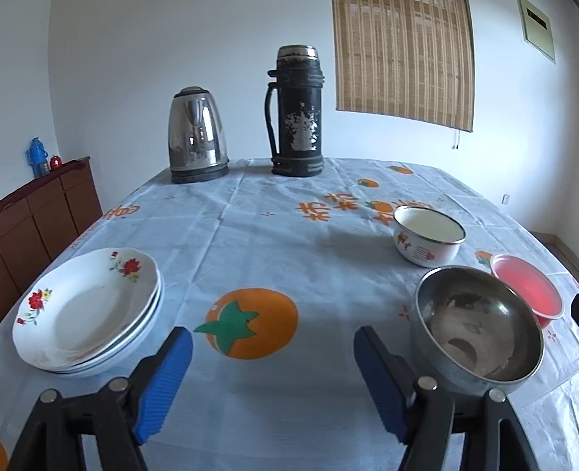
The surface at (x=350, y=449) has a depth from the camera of 5.1 in.
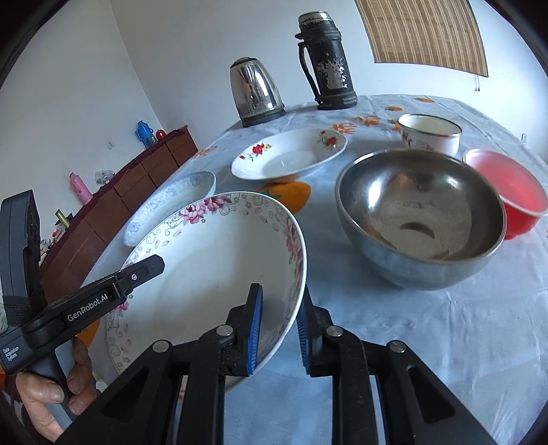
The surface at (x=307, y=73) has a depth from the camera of 19.9 in.
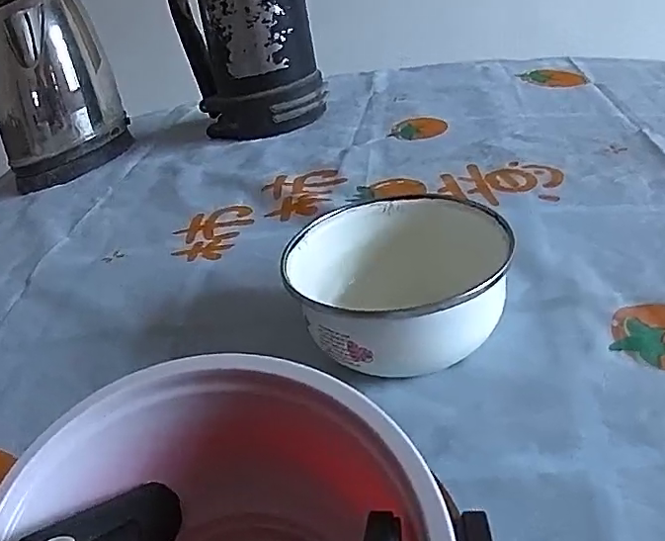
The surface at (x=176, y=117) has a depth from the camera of 30.7 in.
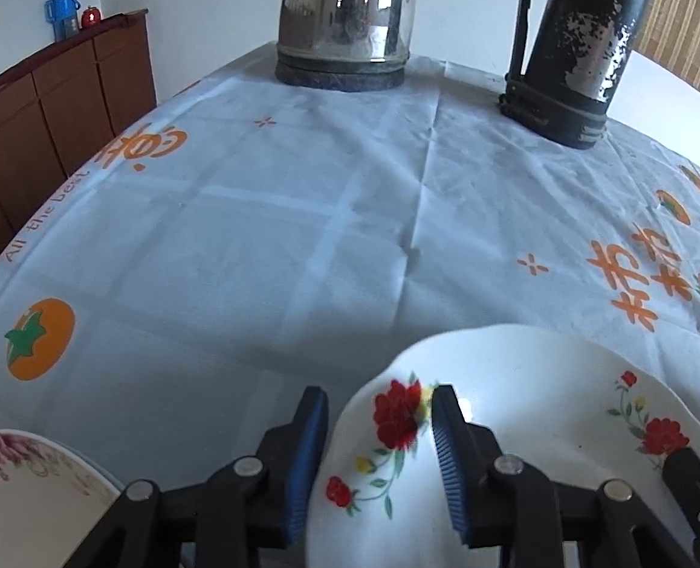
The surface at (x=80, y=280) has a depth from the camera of 7.0 in.
